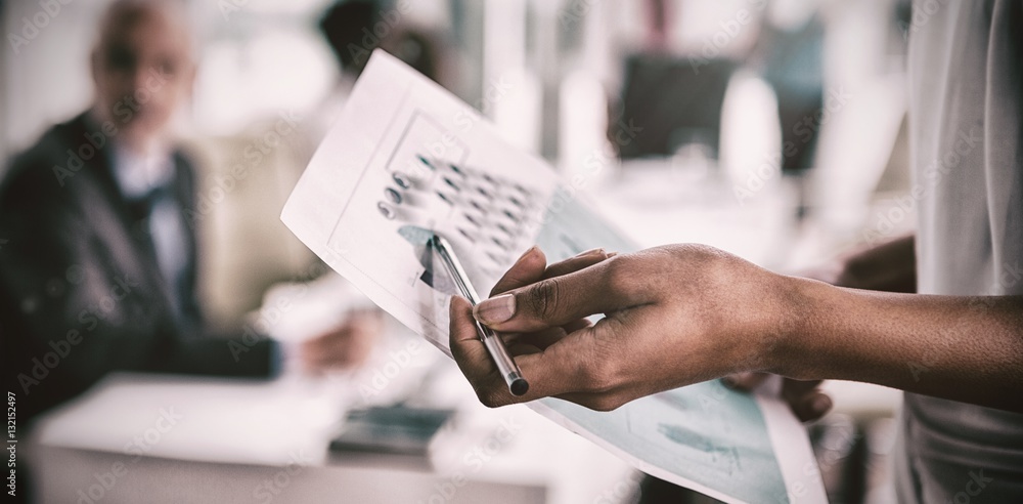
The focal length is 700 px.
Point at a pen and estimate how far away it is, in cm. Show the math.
Pixel: (483, 331)
Edges: (436, 235), (522, 392)
Size in the image = √((522 - 436)² + (392 - 235)²) = 179 px
Physical size ≈ 9.5 cm
Depth = focal length · physical size / size in the image = 700 · 9.5 / 179 = 37.2 cm
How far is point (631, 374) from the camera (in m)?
0.366
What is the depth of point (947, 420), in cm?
49.3
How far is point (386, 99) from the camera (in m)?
0.471
